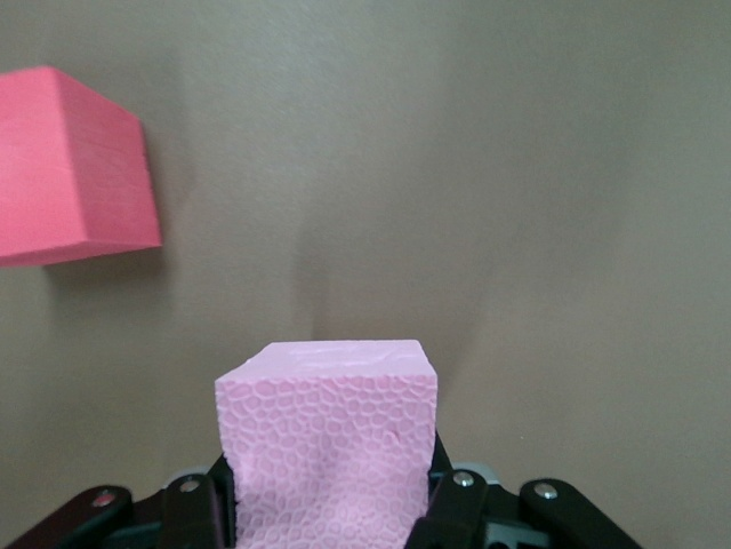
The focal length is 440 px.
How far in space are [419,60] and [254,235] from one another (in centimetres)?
11.4

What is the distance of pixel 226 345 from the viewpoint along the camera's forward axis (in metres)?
0.216

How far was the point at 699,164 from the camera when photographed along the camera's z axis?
0.212 meters

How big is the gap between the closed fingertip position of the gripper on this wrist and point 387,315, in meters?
0.069

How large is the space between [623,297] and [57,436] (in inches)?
11.32

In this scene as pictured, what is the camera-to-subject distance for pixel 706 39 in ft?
0.683

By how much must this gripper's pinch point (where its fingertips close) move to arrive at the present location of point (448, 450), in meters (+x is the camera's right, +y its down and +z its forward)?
(0.051, 0.027, 0.057)

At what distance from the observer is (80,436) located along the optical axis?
21.6 cm

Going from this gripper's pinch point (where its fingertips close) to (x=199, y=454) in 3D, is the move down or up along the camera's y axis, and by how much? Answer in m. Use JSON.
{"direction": "down", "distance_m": 0.029}

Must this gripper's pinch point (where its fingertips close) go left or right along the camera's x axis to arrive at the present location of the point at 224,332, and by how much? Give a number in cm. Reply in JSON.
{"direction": "left", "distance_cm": 5.9}

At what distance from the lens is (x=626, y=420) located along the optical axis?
0.221m

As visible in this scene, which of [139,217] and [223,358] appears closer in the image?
[139,217]

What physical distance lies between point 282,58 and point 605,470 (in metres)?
0.258

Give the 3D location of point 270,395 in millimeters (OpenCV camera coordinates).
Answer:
(-26, 31, 115)

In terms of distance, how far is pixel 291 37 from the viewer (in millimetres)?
207

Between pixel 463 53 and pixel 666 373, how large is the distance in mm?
187

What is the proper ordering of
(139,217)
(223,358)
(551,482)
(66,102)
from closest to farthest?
(551,482)
(66,102)
(139,217)
(223,358)

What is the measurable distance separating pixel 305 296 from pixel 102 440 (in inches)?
4.88

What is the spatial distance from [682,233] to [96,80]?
292 mm

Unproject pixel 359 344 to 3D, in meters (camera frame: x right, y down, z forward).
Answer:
(-0.003, 0.026, 0.168)

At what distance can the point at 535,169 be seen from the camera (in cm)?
21.2

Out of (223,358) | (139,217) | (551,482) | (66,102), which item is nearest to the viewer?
(551,482)

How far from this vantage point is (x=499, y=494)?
0.369 feet

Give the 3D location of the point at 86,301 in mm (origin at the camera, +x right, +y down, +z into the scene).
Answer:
(-138, 12, 214)

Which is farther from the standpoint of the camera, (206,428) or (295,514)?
(206,428)

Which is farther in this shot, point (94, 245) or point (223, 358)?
point (223, 358)

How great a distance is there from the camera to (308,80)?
0.208m
